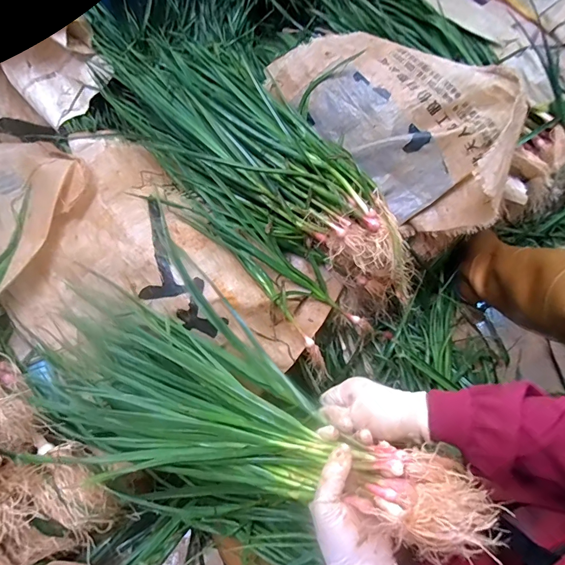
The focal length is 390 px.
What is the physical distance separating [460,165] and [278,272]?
0.338m

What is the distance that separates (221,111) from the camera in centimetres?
62.8

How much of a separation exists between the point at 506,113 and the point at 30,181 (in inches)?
29.93

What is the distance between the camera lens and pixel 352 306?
709 millimetres

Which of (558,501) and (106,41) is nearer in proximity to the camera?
(558,501)

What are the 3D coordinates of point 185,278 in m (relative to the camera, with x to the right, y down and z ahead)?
(-0.134, -0.005, 0.543)

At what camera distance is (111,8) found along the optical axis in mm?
718

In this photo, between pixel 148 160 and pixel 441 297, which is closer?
pixel 148 160

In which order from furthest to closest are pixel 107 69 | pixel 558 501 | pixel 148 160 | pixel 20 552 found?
pixel 107 69 → pixel 148 160 → pixel 20 552 → pixel 558 501

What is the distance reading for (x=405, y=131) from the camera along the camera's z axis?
0.642 meters

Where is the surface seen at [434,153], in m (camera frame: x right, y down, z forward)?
(0.245, -0.208, 0.630)

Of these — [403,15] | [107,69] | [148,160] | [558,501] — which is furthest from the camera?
[403,15]

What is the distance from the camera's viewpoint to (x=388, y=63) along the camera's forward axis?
2.175ft

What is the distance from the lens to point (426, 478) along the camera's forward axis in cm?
34.3

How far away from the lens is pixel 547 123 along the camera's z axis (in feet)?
2.561

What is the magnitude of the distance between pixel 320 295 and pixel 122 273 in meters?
0.309

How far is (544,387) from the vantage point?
74.7cm

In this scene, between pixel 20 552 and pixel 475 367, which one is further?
pixel 475 367

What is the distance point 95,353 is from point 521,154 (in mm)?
810

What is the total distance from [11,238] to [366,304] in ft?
2.012

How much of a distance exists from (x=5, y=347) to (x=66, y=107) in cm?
49.0

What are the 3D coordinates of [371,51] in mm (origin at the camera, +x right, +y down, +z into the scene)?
(155, -400, 678)

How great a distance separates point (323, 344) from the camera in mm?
692
